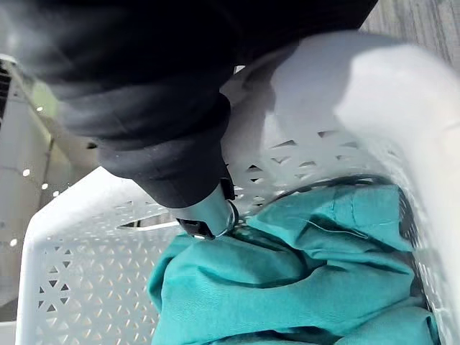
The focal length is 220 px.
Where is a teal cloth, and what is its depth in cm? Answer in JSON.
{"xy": [317, 272], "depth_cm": 10.4}
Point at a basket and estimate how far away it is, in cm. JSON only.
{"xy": [339, 104], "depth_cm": 6.1}
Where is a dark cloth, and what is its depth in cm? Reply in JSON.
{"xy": [136, 70], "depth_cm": 4.0}
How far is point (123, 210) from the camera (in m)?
0.111
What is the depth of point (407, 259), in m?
0.104
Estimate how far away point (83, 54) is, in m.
0.036
